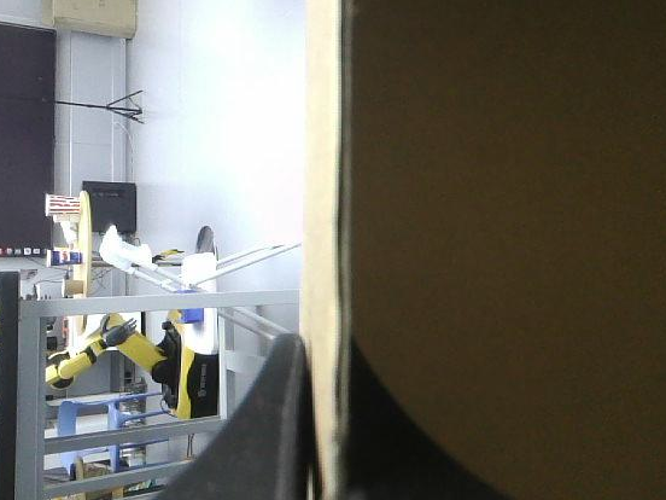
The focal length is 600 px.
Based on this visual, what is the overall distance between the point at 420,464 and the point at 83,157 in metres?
5.39

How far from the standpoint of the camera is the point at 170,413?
3.56 m

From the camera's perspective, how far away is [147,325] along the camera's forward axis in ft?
12.29

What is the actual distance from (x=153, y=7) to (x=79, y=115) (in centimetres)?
115.9

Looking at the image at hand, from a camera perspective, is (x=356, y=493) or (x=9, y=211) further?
(x=9, y=211)

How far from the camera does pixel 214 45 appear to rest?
3.36m

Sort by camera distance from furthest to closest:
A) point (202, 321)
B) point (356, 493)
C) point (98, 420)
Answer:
point (98, 420), point (202, 321), point (356, 493)

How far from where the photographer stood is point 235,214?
3047 millimetres

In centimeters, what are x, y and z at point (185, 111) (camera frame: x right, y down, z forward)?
(-96.4, -90.3, 382.3)

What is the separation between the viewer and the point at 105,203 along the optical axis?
15.781 ft

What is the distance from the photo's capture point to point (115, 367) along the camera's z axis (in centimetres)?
479.3

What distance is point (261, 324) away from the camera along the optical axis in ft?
7.78

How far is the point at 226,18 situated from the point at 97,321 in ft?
5.88

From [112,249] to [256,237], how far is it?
815mm

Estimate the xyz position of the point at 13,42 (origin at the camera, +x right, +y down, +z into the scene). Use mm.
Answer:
(-2593, -1685, 4714)

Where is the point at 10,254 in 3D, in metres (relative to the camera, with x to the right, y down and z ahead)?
(-2.594, 0.033, 4.738)

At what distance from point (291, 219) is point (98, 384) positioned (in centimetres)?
307.4

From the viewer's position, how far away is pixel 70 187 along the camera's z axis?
16.109ft

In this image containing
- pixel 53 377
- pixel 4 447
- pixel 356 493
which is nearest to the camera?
pixel 356 493

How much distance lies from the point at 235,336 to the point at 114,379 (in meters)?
2.68

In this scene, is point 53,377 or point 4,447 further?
point 53,377

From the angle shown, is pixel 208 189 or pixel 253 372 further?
pixel 208 189

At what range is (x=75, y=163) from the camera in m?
4.93
